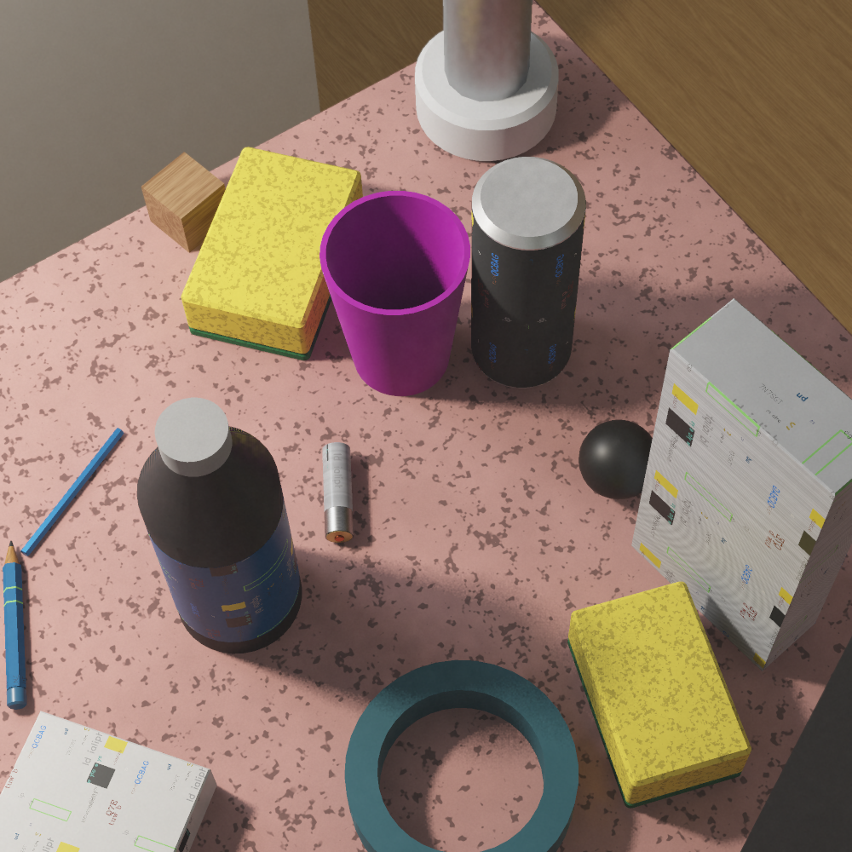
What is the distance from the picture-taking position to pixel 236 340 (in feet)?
2.987

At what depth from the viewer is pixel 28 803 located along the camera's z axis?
77.1 cm

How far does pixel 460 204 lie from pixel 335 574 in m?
0.234

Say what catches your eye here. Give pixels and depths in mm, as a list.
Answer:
- cup [397,273]: 891 mm

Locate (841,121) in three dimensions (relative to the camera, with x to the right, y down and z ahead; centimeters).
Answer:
(48.9, -35.8, 202.1)

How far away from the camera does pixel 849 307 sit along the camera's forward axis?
1895 mm

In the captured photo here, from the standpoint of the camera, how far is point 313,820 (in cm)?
79.0

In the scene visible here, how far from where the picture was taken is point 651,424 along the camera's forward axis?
0.887m

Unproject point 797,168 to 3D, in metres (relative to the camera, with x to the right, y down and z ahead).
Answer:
(0.431, -0.299, 1.990)

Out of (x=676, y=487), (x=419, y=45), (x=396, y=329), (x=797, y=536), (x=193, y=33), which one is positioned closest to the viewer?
(x=797, y=536)

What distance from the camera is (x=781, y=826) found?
0.513 metres

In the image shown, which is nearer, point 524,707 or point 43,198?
point 524,707

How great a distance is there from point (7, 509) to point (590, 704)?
1.015ft

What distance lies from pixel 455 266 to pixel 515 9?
0.476ft

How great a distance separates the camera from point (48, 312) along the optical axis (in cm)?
92.8

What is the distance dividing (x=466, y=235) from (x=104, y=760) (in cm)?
29.9

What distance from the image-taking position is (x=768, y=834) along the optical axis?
1.725ft

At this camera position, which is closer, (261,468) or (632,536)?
(261,468)
